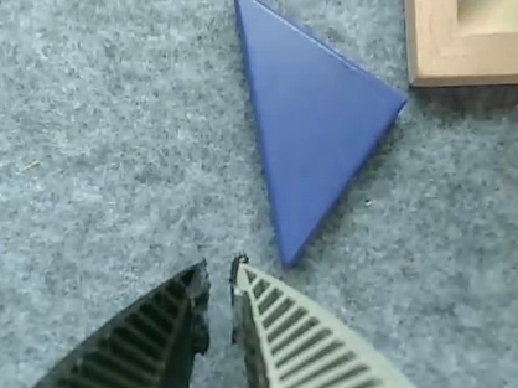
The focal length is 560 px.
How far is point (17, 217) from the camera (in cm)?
13.7
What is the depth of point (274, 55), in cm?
12.7
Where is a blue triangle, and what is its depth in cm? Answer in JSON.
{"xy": [326, 113], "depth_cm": 12.6}
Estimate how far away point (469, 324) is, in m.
0.130
